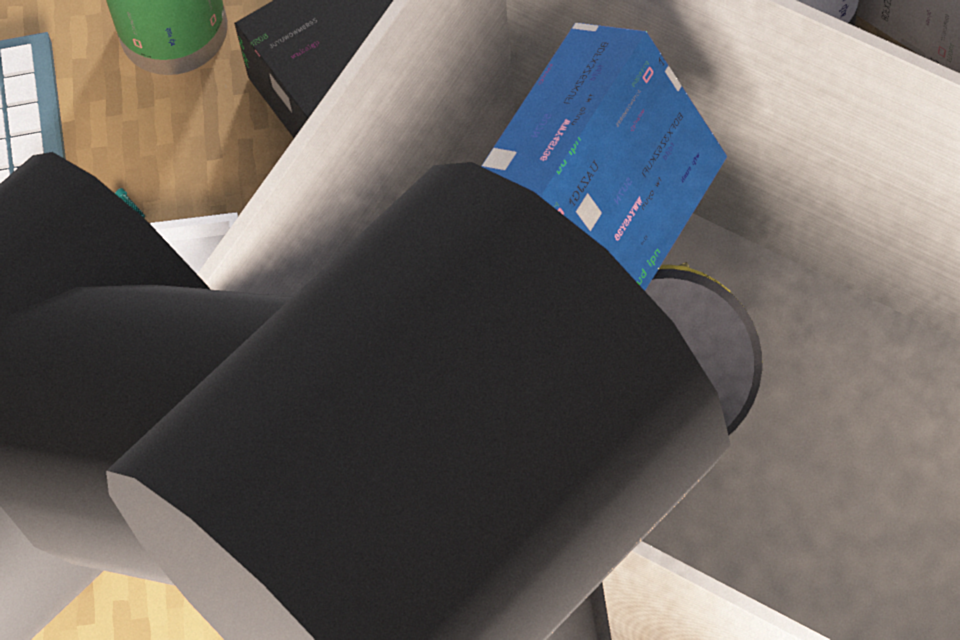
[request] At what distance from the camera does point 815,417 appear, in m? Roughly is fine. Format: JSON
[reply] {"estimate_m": 1.2}
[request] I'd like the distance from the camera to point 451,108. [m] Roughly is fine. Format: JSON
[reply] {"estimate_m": 1.2}
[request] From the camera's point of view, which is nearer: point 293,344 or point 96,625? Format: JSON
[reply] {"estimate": "point 293,344"}
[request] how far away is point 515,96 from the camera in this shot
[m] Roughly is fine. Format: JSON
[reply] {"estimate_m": 1.3}
